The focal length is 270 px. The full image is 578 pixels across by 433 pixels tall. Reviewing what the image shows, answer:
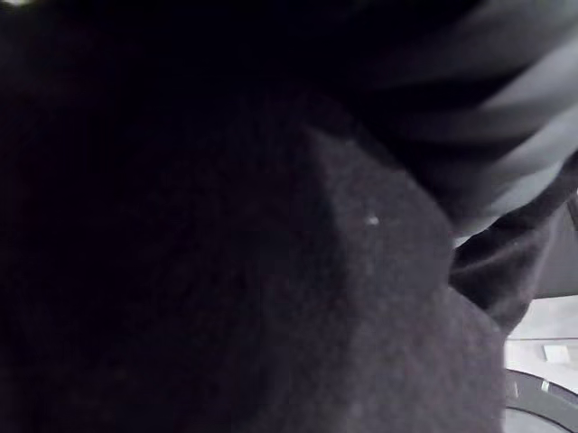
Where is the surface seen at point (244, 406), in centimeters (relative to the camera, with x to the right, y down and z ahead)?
(-1.5, 5.2, 7.8)

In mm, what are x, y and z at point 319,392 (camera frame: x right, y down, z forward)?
(7, 54, 88)

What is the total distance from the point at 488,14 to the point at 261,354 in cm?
9.4

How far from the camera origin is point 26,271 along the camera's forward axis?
0.237ft

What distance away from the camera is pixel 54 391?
0.068 metres

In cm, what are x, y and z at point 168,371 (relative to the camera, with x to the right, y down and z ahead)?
(-3.6, 4.1, 7.6)

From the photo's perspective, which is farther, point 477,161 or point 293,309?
point 293,309

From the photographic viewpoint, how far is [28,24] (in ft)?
0.177

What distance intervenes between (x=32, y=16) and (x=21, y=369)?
7.9 centimetres

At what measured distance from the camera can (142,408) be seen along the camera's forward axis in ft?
0.233

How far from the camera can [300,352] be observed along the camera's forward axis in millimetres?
87

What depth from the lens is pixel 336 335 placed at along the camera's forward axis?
0.301 ft

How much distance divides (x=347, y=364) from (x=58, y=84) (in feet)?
0.360

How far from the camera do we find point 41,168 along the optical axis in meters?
0.073

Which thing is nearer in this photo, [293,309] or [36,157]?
[36,157]

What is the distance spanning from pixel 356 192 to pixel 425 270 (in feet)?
0.114

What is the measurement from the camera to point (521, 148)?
59 millimetres

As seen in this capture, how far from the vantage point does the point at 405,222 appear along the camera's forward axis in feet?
0.237

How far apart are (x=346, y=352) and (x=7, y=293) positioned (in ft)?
0.311
